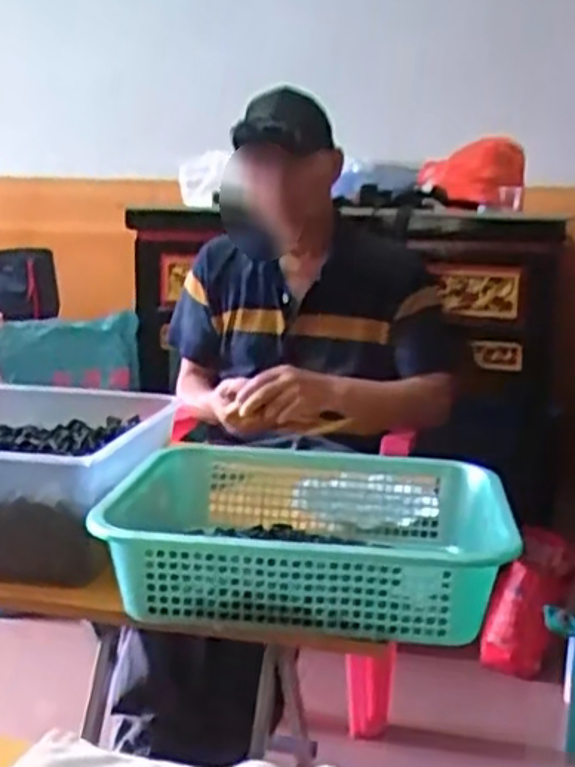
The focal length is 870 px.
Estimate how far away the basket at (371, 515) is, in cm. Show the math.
Opposite edges: (85, 526), (522, 551)
True size ≈ 45.3 cm
Apparent size = √((522 − 85)² + (551 − 526)²) = 438 px
Depth = focal length × true size / apparent size = 870 × 45.3 / 438 = 90.0 cm
